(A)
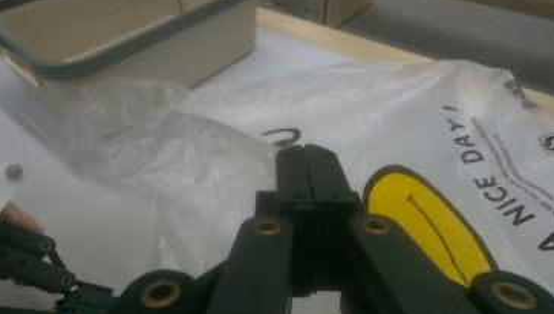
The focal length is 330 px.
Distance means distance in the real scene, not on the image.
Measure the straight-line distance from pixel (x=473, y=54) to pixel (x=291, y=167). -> 198.2 centimetres
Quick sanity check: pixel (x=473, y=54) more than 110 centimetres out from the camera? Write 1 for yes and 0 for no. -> 1
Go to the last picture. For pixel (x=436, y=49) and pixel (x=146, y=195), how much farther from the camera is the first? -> 146.8 centimetres
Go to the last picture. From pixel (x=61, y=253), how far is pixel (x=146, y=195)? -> 7.2 centimetres
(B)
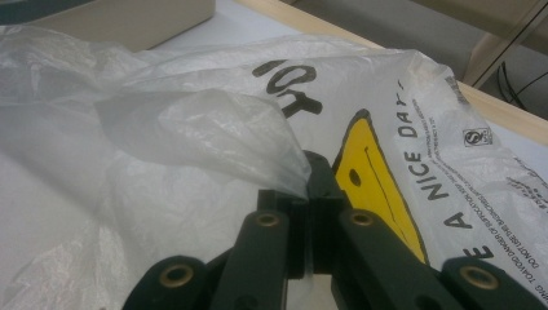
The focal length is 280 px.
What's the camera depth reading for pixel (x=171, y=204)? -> 20.9 centimetres
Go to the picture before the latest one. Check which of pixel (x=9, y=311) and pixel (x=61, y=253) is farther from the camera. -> pixel (x=61, y=253)
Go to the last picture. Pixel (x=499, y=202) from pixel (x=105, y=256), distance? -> 29.2 centimetres
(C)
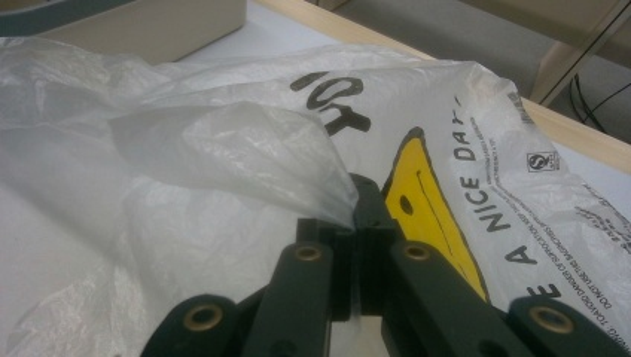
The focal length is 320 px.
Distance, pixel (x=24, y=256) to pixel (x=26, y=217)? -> 2.9 centimetres
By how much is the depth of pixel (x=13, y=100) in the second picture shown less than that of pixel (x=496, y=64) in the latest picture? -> 151.3 centimetres
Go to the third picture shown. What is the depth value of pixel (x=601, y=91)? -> 158.3 centimetres
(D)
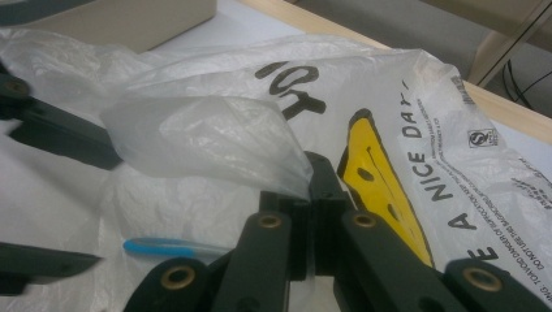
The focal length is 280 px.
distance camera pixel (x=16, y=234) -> 19.4 centimetres
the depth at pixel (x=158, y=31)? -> 30.6 centimetres
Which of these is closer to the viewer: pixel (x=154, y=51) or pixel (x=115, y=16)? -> pixel (x=115, y=16)
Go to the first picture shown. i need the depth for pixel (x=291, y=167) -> 10.1 centimetres
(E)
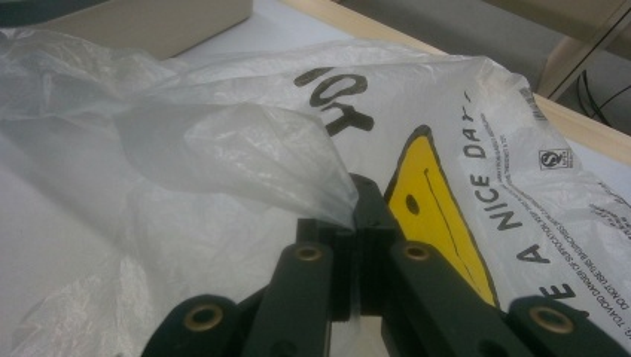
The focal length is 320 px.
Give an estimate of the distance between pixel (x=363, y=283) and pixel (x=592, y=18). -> 161.8 centimetres
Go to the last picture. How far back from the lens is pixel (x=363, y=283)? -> 8.1 centimetres
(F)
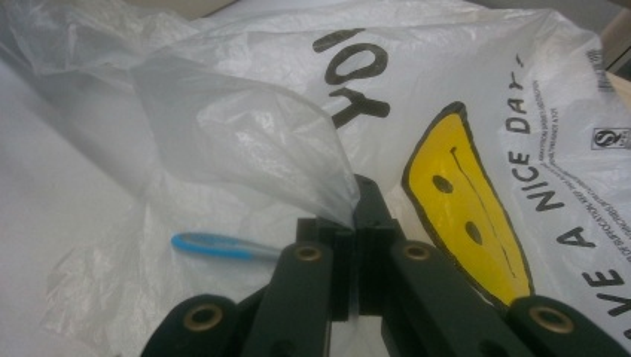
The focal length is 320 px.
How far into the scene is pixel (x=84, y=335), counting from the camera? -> 16.8 centimetres
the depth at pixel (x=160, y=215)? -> 20.7 centimetres
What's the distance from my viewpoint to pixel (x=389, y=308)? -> 7.4 centimetres
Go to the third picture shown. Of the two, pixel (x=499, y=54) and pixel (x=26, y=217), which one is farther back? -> pixel (x=499, y=54)
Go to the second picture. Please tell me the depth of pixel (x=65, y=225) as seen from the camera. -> 19.9 centimetres
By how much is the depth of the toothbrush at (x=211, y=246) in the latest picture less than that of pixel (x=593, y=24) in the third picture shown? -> 99.1 centimetres
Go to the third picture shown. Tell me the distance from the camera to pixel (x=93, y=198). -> 22.9 centimetres
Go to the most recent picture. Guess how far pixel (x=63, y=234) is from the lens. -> 19.4 centimetres
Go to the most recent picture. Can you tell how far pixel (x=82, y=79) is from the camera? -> 26.0 centimetres
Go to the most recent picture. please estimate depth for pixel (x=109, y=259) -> 18.9 centimetres
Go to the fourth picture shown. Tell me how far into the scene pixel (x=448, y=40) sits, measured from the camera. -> 184.2 centimetres
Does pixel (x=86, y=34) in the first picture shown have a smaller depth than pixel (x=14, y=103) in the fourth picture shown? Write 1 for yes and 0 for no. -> 0
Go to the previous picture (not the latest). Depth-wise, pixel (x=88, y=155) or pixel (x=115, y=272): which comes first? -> pixel (x=115, y=272)
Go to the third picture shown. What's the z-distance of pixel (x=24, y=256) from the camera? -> 19.9 centimetres
